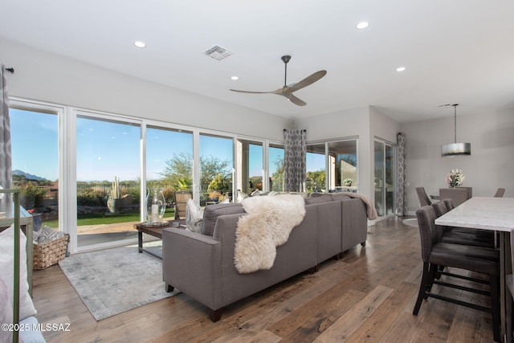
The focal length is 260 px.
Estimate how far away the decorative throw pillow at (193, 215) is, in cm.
252.9
